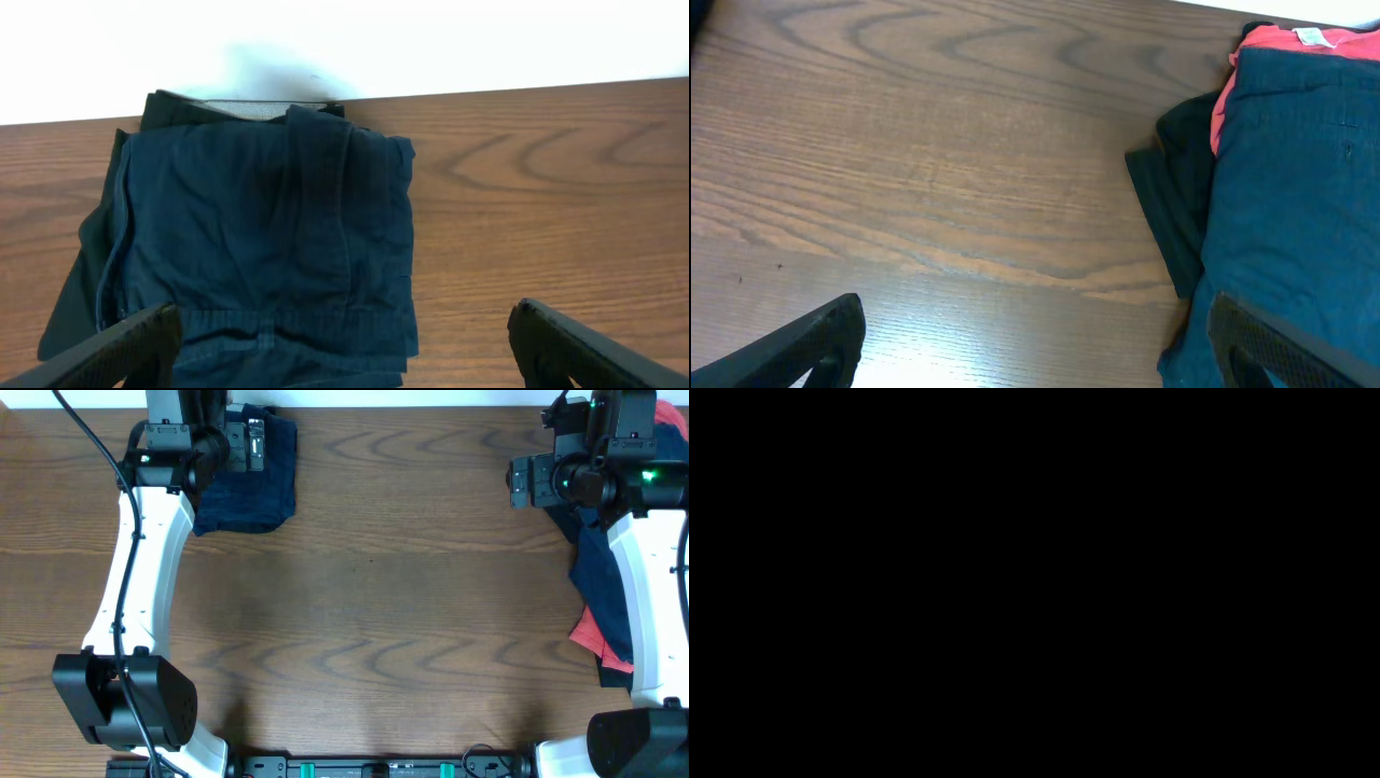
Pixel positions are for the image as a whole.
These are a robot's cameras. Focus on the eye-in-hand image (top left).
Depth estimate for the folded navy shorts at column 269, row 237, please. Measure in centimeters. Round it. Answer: Somewhere near 28 centimeters.
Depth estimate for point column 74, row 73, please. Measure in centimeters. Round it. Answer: Somewhere near 34 centimeters.
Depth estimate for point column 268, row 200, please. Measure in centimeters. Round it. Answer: Somewhere near 28 centimeters.
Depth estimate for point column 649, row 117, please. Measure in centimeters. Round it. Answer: Somewhere near 44 centimeters.
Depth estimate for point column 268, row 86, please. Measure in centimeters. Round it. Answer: Somewhere near 38 centimeters.
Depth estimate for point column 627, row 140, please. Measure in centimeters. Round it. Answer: Somewhere near 42 centimeters.
